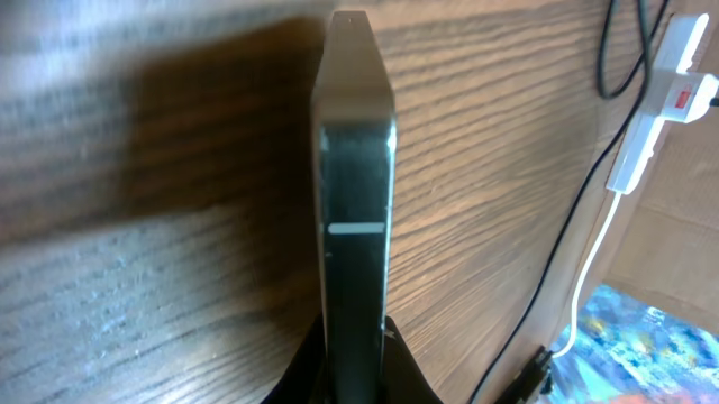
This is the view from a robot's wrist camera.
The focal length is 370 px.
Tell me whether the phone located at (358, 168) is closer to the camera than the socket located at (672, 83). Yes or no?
Yes
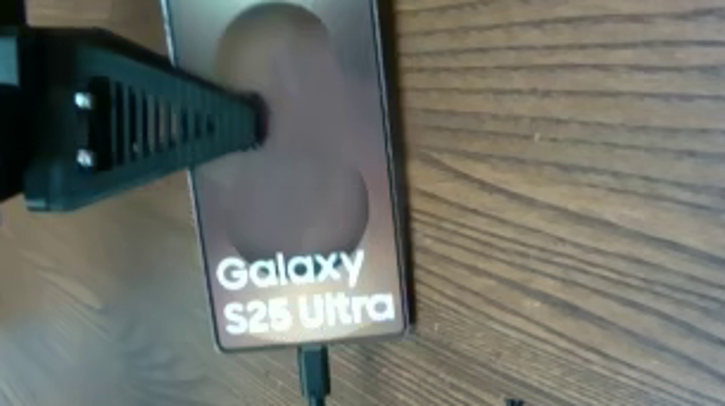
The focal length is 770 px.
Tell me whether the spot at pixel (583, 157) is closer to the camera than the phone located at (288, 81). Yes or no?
Yes
